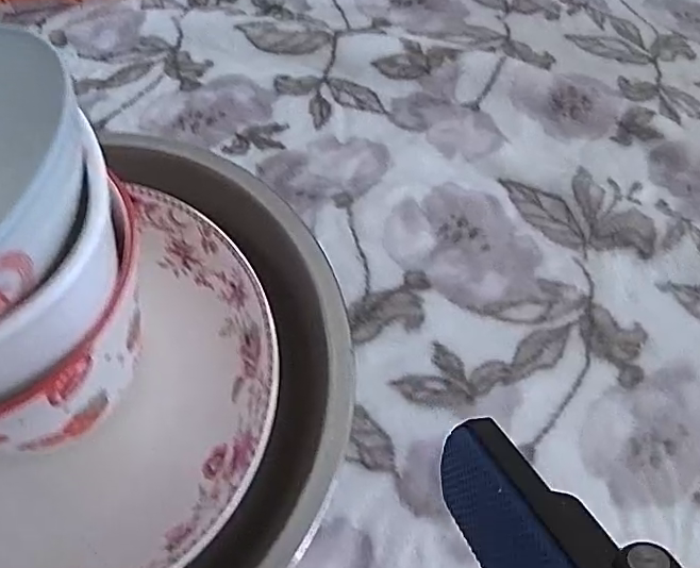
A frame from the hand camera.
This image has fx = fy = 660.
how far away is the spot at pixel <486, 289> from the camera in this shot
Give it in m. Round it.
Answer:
0.29 m.
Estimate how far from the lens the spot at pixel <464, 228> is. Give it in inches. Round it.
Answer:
12 in.
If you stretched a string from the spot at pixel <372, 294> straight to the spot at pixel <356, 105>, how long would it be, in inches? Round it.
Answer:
5 in.
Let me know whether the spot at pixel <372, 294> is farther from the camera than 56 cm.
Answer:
No.
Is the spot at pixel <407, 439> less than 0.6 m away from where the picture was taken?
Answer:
Yes.
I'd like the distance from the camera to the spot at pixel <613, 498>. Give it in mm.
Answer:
236 mm.
